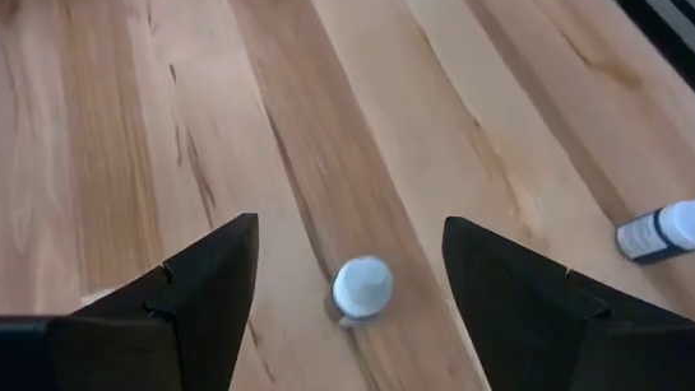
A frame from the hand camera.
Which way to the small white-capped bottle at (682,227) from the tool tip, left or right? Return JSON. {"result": "right"}
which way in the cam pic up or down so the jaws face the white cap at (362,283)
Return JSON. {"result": "down"}
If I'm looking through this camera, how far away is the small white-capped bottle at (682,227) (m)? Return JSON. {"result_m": 0.150}
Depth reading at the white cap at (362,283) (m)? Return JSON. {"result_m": 0.120}
